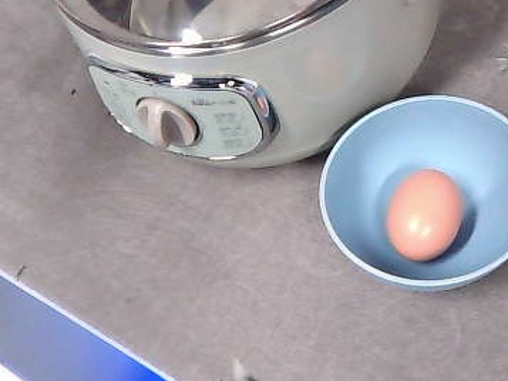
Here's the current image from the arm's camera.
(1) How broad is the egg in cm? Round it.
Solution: roughly 4 centimetres
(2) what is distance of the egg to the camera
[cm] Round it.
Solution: roughly 37 centimetres
